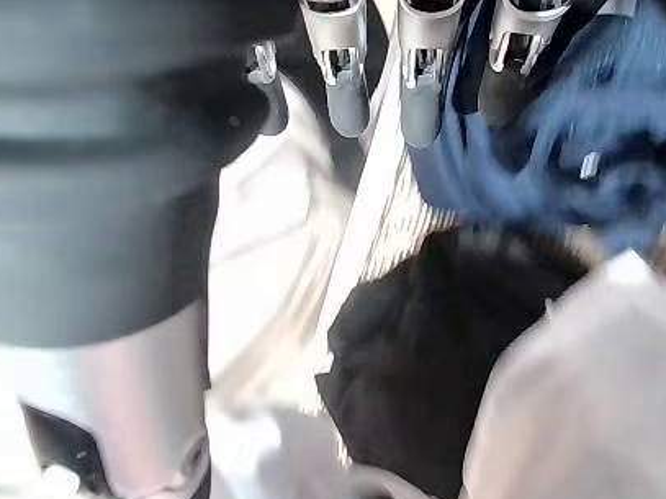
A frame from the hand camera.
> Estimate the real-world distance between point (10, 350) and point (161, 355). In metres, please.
0.019 metres
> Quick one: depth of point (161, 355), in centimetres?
7.8 centimetres
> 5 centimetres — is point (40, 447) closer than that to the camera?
Nope
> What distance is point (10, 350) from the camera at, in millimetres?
71 millimetres
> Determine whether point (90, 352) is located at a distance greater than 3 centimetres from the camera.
Yep
